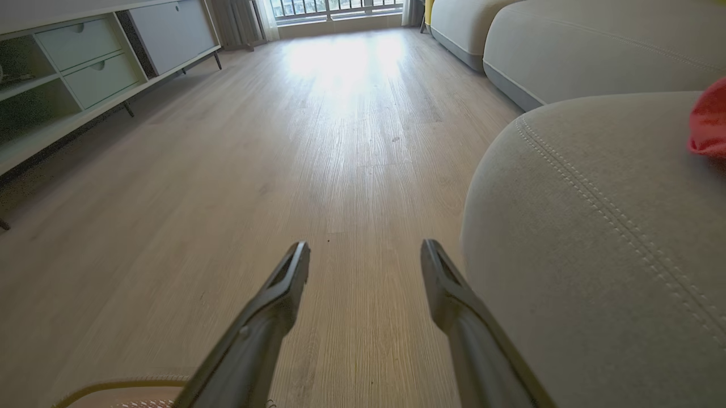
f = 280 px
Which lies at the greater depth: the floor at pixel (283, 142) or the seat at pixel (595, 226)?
floor

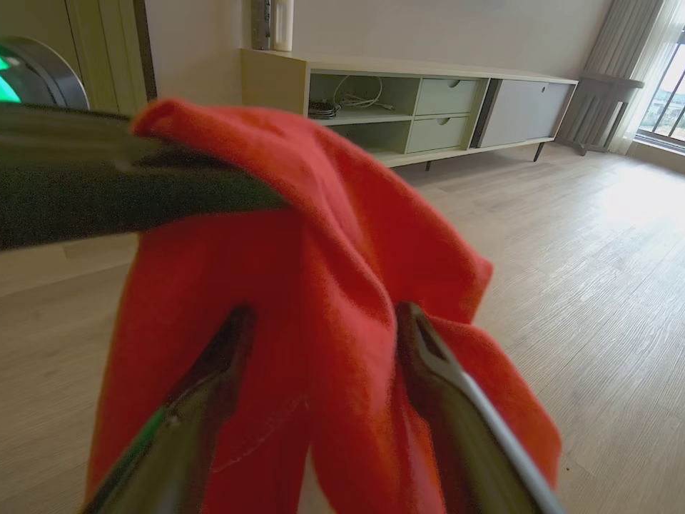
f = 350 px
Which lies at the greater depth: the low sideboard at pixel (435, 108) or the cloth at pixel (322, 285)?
low sideboard

